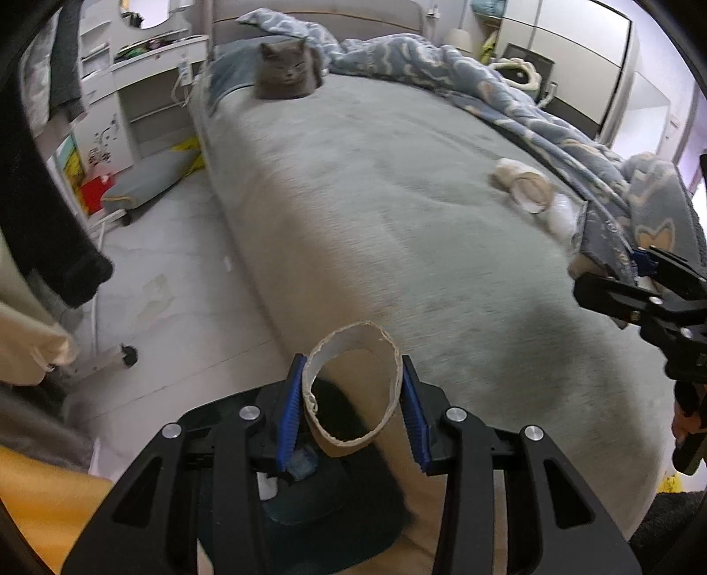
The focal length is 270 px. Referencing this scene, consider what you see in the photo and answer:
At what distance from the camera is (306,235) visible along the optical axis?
253 millimetres

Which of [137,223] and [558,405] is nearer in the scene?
[558,405]

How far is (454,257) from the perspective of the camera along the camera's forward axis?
19.4 cm

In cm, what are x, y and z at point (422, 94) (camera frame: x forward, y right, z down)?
(63.1, 21.1, -59.2)

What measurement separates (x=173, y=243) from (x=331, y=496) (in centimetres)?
85.5

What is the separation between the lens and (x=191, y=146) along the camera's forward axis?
1074mm

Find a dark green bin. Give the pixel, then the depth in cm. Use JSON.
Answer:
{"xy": [309, 500], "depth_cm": 38.5}

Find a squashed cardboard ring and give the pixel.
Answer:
(353, 389)

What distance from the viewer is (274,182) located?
0.30m

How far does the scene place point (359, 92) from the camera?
1.706 feet

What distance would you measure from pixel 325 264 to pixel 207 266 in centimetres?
62.1

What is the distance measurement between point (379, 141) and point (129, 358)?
0.70 metres

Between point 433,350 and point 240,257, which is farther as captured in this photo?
point 240,257

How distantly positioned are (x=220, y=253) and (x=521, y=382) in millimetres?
802

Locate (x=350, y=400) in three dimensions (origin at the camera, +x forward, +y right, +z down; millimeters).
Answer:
(250, -1, 104)

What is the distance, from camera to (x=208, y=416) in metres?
0.24

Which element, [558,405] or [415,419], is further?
[558,405]

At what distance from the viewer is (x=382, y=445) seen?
0.22 m

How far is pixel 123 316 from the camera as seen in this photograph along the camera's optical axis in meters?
0.57
